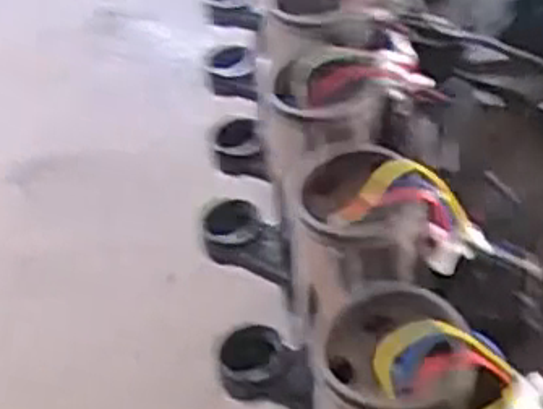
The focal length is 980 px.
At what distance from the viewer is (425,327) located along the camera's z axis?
0.56 meters

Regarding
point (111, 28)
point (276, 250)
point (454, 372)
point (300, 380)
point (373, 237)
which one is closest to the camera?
point (454, 372)

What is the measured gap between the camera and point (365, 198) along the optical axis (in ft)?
2.14

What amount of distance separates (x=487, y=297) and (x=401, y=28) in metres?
0.32

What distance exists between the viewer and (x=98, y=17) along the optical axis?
2650 mm

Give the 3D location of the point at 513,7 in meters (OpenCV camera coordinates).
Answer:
(0.251, -0.204, 1.009)

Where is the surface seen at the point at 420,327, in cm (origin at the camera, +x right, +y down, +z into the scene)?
(8.6, 7.0, 56.4)

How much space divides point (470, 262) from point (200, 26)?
1.68 metres

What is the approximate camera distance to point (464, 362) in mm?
544

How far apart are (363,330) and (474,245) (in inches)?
4.08

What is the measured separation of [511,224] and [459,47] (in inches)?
6.64

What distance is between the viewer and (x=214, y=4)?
1170mm

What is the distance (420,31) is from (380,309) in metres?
0.37

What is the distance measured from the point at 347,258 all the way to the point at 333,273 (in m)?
0.03

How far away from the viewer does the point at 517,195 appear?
0.86 metres

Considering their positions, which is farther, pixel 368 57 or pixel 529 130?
pixel 529 130

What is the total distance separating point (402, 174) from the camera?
65.5 centimetres

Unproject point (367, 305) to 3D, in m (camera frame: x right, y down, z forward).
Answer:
(0.059, 0.062, 0.606)

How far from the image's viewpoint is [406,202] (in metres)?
0.66

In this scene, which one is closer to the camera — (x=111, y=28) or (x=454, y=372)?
(x=454, y=372)

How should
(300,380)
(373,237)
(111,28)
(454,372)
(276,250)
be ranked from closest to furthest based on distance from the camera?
(454,372), (373,237), (300,380), (276,250), (111,28)

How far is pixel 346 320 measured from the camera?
0.62 meters
